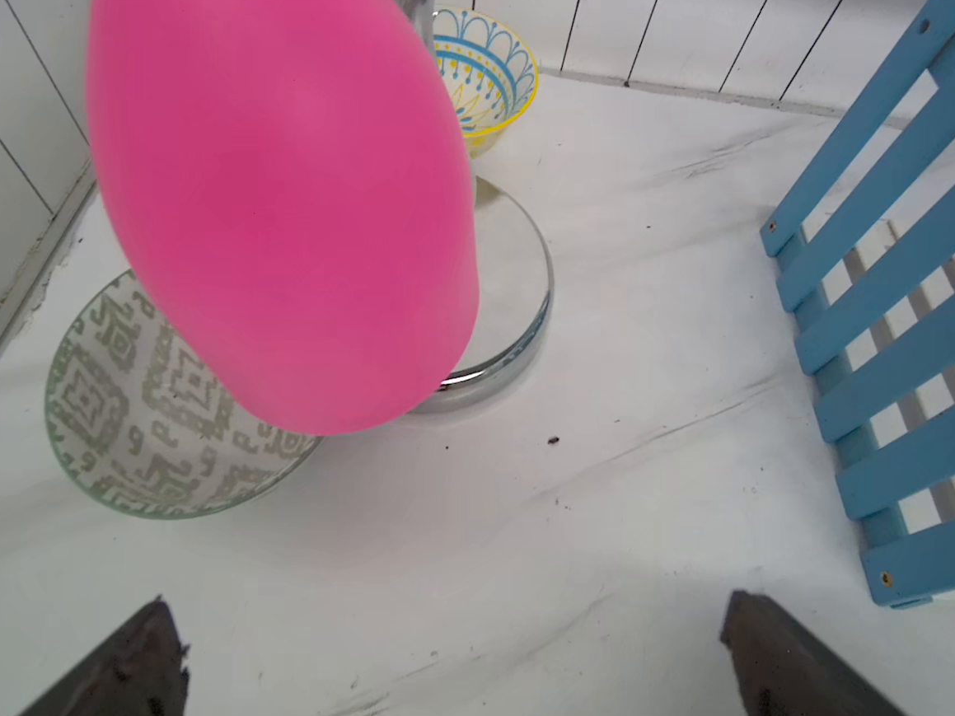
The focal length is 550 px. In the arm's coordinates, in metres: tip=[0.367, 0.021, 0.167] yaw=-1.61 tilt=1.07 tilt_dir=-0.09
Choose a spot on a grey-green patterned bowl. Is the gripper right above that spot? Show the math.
Grey-green patterned bowl: pixel (138, 409)
Spot straight below the gripper: (408, 670)
Gap right in the image ~ -0.123 m
Gap up in the image ~ 0.090 m
Image right, in the arm's axes = (cos(yaw), sin(yaw)) = (cos(-1.61), sin(-1.61)) = (-0.039, -0.999)
Image up, in the arm's axes = (-sin(yaw), cos(yaw)) = (0.999, -0.039)
Move = gap right * image right + gap up * image up = -0.123 * (-0.039, -0.999) + 0.090 * (0.999, -0.039) = (0.095, 0.119) m
New position = tip + move = (0.367, 0.021) + (0.095, 0.119) = (0.462, 0.140) m
Distance to move = sqrt(0.095**2 + 0.119**2) = 0.152 m
Lined up (within 0.02 m)? 0.152 >= 0.02, so no
